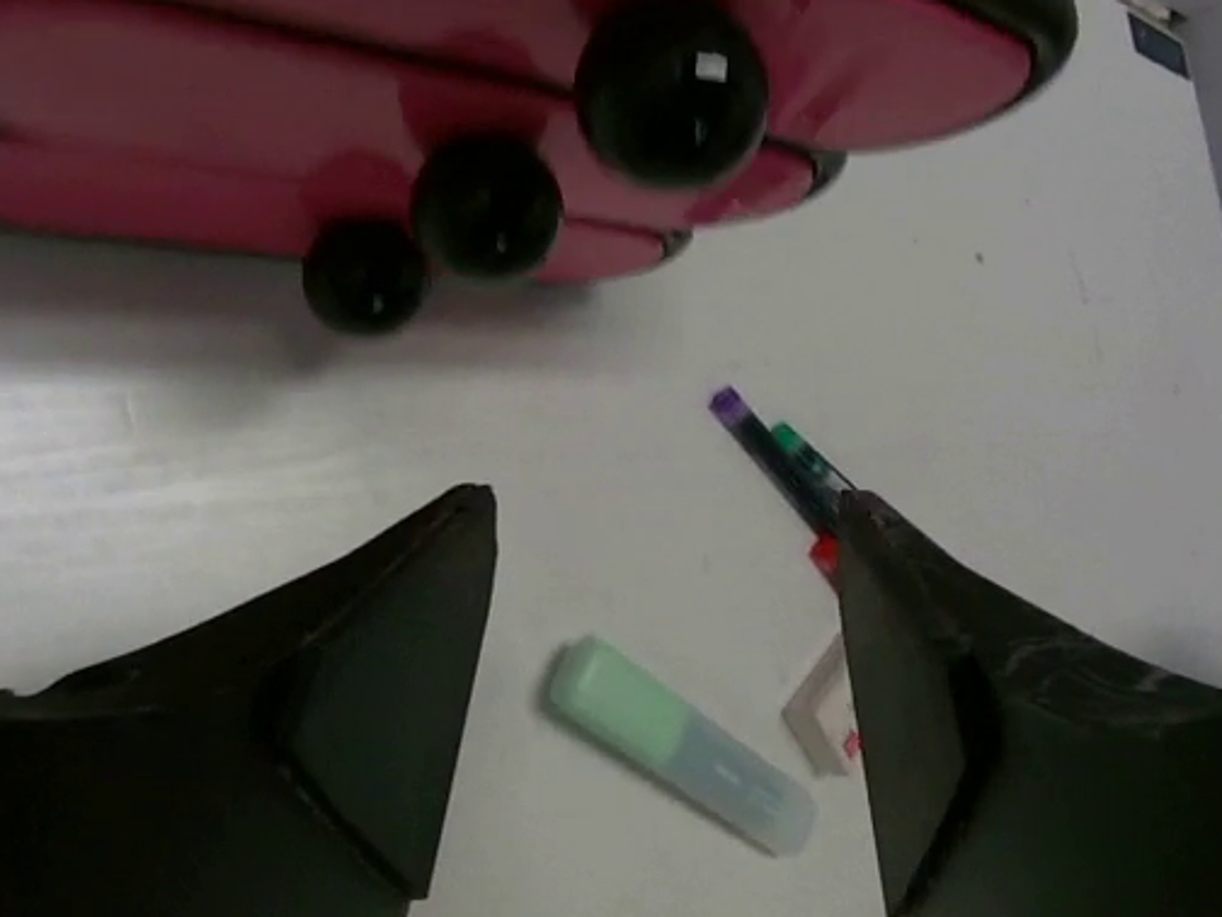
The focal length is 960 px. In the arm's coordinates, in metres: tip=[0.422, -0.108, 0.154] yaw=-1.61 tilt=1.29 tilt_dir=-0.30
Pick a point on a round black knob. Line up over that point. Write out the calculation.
Round black knob: pixel (672, 76)
Spot straight below the gripper: (320, 585)
Offset right in the picture ~ -0.016 m, ignoring height (the point only appears right of the landing spot because of the viewpoint)
Offset up in the picture ~ 0.059 m
Picture right, in the arm's axes = (cos(yaw), sin(yaw)) = (cos(-1.61), sin(-1.61)) = (-0.039, -0.999)
Picture up, in the arm's axes = (-sin(yaw), cos(yaw)) = (0.999, -0.039)
Move = offset right * picture right + offset up * picture up = -0.016 * (-0.039, -0.999) + 0.059 * (0.999, -0.039) = (0.060, 0.014) m
Goal = tip + move = (0.422, -0.108) + (0.060, 0.014) = (0.482, -0.094) m
Length of the move = sqrt(0.060**2 + 0.014**2) = 0.062 m
Lined up already (within 0.02 m)? 0.062 >= 0.02, so no
